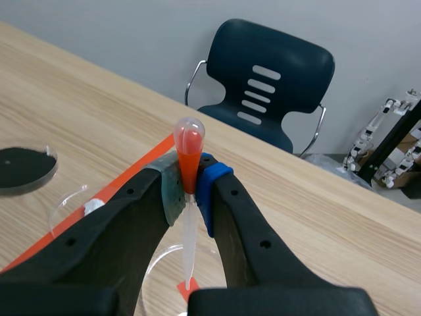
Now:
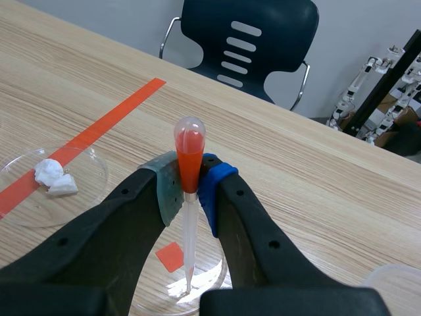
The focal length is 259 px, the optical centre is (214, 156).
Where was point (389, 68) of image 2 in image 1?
[408, 110]
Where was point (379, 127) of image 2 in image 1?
[398, 167]
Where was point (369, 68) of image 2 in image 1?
[387, 109]
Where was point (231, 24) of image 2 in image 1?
[252, 68]
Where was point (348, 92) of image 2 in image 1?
[367, 131]
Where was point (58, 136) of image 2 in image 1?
[102, 178]
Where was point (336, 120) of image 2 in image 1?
[354, 157]
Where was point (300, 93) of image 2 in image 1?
[316, 134]
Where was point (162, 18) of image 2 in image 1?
[190, 60]
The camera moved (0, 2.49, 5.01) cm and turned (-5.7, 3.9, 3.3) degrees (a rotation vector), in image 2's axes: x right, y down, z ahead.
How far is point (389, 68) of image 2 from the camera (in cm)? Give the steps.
Match in image 1: (408, 110)
Lens distortion: small
Without the rotation = (408, 110) rotated by (5.7, -3.9, -3.3) degrees = (382, 75)
Disparity in x = 382 - 389 = -7 px, too small to triangulate
Depth by eye: about 133.4 cm
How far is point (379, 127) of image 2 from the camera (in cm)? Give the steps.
Match in image 1: (398, 167)
Lens distortion: small
Without the rotation = (398, 167) rotated by (5.7, -3.9, -3.3) degrees = (373, 132)
Disparity in x = 373 - 379 = -6 px, too small to triangulate
Depth by eye: about 158.4 cm
